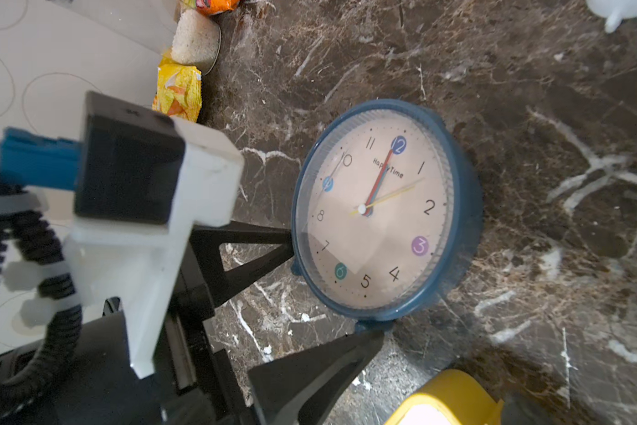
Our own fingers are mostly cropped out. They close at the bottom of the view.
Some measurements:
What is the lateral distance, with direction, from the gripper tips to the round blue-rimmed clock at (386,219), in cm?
right 1.7 cm

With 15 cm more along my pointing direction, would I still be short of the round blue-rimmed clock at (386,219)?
nope

